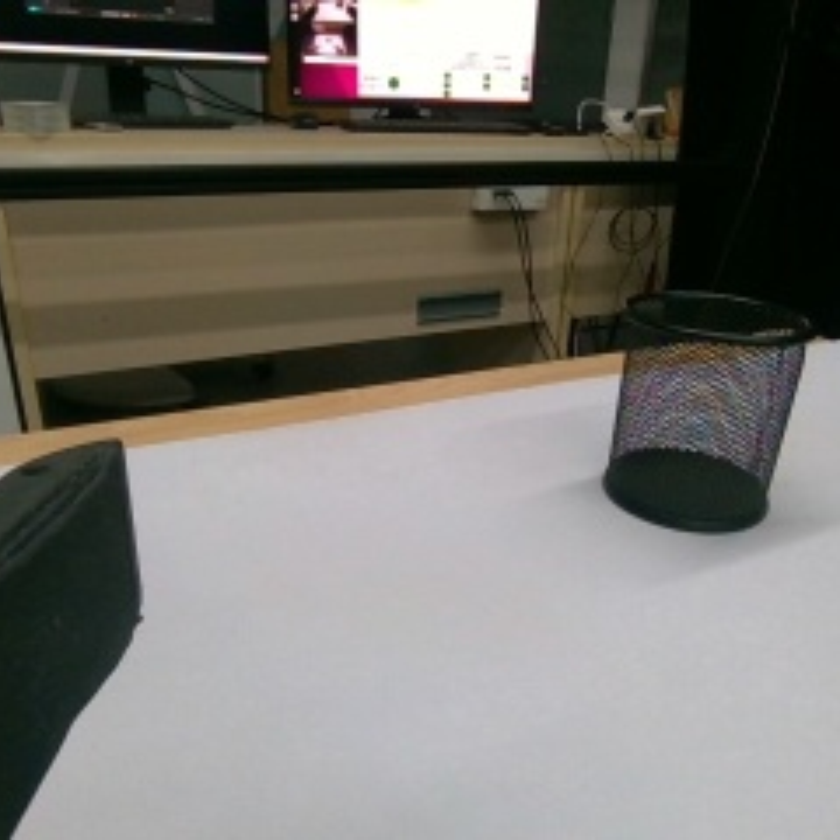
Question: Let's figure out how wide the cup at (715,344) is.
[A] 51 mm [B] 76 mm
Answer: [B] 76 mm

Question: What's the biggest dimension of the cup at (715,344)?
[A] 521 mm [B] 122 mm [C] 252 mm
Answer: [B] 122 mm

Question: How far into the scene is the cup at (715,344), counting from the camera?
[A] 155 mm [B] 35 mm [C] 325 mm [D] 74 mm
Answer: [C] 325 mm

